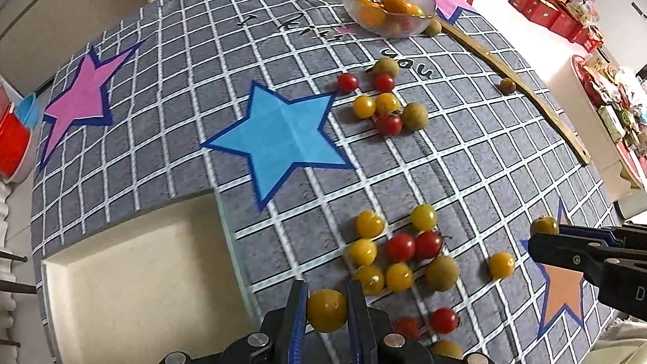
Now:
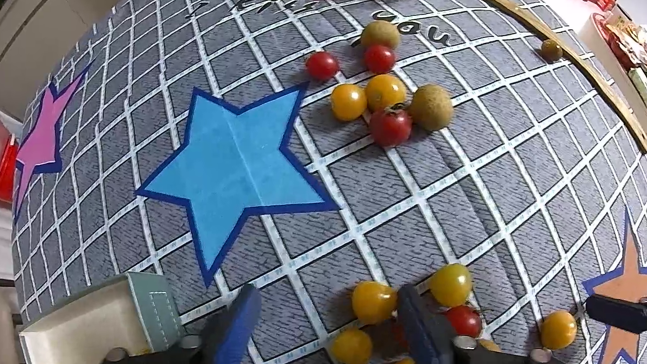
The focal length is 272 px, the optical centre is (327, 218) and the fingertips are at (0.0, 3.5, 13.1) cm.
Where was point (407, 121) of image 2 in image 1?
[400, 122]
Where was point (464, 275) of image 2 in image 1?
[432, 212]
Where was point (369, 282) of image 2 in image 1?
[372, 213]
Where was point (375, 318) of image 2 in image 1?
[376, 236]
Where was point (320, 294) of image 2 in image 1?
[341, 218]
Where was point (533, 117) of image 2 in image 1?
[484, 130]
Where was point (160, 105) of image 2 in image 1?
[222, 87]
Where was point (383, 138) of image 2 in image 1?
[384, 131]
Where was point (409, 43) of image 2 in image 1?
[404, 74]
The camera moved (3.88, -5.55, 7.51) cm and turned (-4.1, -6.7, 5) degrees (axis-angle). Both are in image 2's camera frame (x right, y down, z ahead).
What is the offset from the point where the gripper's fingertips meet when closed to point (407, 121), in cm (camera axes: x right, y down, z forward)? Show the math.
Same point in image 1: (400, 122)
Lens distortion: too large to triangulate
Depth ≈ 13.1 cm
Right of the camera ≈ 4.2 cm
Down from the camera ≈ -5.0 cm
From the fingertips = (right, down, depth) - fingertips = (4.2, -5.0, 13.1) - (0.0, 3.5, 13.1) = (4.2, -8.5, 0.0) cm
Is that point where the fingertips would close? no
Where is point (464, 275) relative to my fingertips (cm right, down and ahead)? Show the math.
Same point in image 1: (432, 212)
Lens distortion: too large to triangulate
Depth ≈ 11.5 cm
Right of the camera ≈ 6.5 cm
Down from the camera ≈ 2.7 cm
From the fingertips = (right, down, depth) - fingertips = (6.5, 2.7, 11.5) - (0.0, 3.5, 13.1) = (6.5, -0.8, -1.6) cm
Is that point where the fingertips would close? no
